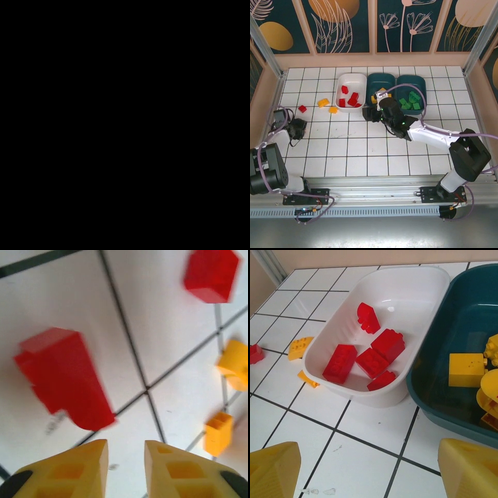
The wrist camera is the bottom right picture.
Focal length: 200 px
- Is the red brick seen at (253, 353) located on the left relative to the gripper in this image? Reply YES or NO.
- YES
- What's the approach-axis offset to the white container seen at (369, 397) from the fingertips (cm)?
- Looks like 12.9 cm.
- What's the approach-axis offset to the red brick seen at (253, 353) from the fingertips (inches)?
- Around 12.8 in forward.
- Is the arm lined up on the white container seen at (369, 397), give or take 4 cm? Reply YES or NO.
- NO
